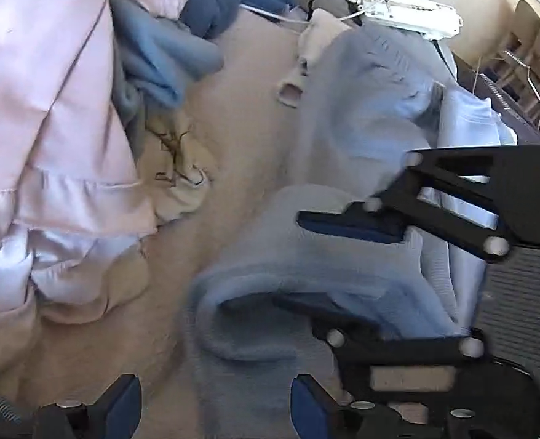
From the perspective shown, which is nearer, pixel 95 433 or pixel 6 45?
pixel 95 433

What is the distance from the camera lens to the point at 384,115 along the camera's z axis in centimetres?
43.0

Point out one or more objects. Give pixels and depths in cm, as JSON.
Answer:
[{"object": "power strip", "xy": [406, 6], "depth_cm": 64.6}, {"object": "light blue knit sweater", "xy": [357, 160], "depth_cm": 40.5}]

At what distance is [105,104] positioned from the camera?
0.650 ft

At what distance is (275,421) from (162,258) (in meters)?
0.121

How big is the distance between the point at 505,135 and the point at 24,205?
0.509 meters

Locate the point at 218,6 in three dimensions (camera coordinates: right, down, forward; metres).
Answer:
(-0.045, -0.208, 0.411)

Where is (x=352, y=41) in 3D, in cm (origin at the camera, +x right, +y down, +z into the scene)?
(8.4, -17.6, 42.7)

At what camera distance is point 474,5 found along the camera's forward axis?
3074 mm

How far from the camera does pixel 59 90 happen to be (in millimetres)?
180

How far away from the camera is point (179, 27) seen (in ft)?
0.983

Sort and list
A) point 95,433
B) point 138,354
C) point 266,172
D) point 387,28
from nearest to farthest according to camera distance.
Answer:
point 95,433
point 138,354
point 266,172
point 387,28

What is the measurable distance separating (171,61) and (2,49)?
11.5 centimetres

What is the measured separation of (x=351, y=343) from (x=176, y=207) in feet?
0.520

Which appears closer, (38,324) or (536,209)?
(536,209)

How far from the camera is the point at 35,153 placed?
174 mm

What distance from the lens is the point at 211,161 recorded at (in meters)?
0.333

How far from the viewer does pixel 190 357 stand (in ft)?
0.823
